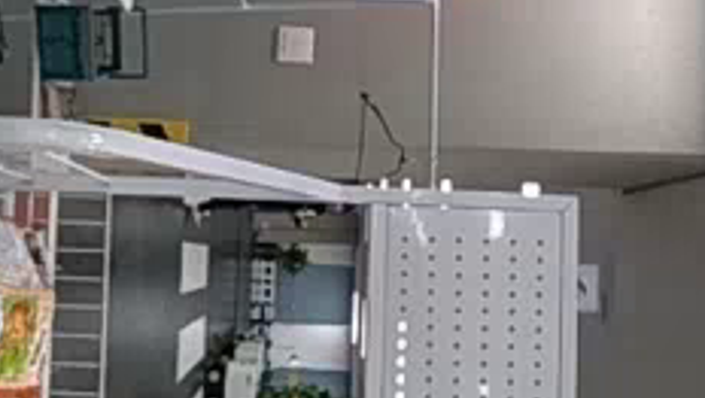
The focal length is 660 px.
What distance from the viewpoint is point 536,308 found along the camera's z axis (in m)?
0.635

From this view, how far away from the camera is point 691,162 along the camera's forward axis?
2.461 m

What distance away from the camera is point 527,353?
63.1 centimetres

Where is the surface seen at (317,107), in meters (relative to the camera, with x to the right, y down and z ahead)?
(-0.128, -0.313, 2.301)

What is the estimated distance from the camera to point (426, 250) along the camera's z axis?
24.73 inches

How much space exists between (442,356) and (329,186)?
7.52 inches

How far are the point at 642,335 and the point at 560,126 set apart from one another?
1.136m

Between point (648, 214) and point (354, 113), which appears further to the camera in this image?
point (648, 214)

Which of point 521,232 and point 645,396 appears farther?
point 645,396

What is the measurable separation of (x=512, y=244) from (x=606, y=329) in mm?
2857

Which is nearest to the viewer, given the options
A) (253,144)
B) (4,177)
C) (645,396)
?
(4,177)

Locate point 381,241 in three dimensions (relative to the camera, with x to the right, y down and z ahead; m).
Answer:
(0.025, 0.040, 0.624)

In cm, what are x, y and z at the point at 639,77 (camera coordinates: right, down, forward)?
(95.7, -40.6, 237.7)

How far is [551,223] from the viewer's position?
2.114 feet

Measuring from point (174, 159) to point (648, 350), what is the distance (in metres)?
2.860

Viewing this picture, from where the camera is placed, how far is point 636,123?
7.756 ft

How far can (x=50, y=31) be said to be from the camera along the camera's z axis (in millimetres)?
1725

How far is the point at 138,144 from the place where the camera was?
0.392 m

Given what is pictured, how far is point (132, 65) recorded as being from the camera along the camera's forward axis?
6.090 ft

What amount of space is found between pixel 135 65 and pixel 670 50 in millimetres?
1773

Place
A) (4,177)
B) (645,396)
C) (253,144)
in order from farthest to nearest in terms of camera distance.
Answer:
(645,396) > (253,144) > (4,177)

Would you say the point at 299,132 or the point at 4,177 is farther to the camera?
the point at 299,132

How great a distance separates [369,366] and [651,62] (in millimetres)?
2118
